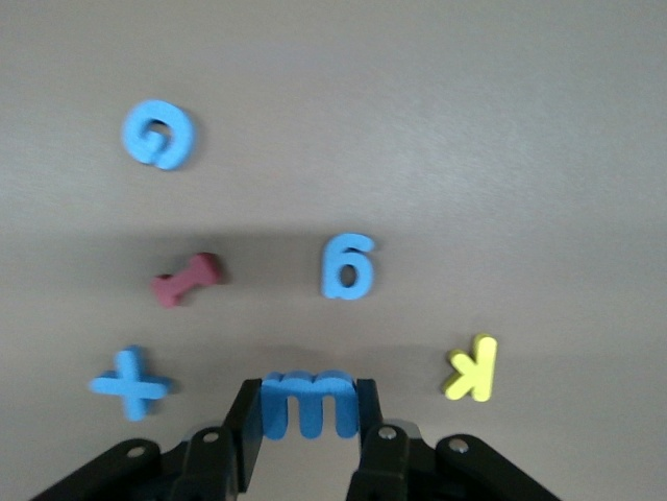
**Work out how far pixel (212,334) is from the camera's viewpoint.**
20.9 cm

**What is the Euclidean distance between the plus at (129,384) and pixel (68,77)?**
15.6 cm

**Let me know the depth of pixel (219,432).**
11.6 cm

**how far away is the plus at (129,384) from the camera in this shot**
20.6 cm

**depth of pixel (165,276)**
20.4 cm

